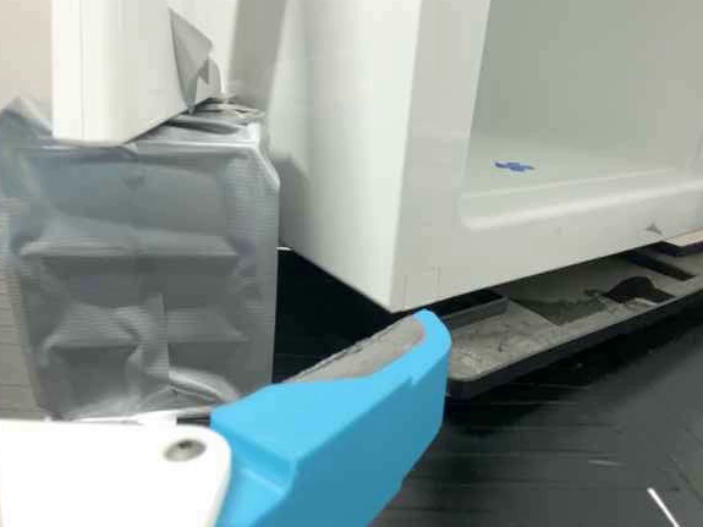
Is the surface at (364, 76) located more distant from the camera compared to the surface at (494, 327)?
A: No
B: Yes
A

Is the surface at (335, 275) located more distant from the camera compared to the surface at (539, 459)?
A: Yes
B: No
A

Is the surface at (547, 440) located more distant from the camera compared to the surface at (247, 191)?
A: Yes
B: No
A

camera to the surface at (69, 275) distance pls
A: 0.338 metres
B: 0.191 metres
B

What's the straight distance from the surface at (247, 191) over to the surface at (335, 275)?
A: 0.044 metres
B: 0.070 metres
B

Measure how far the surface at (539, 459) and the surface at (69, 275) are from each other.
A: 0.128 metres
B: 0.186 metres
B

